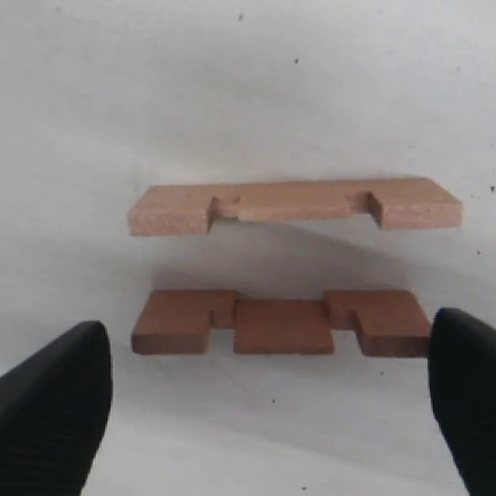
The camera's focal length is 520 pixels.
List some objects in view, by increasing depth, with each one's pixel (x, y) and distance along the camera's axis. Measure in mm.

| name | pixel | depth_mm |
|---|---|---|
| brown notched block | [399, 203] | 118 |
| brown notched block | [385, 323] | 132 |
| brown notched block | [171, 322] | 133 |
| brown notched block | [262, 326] | 138 |

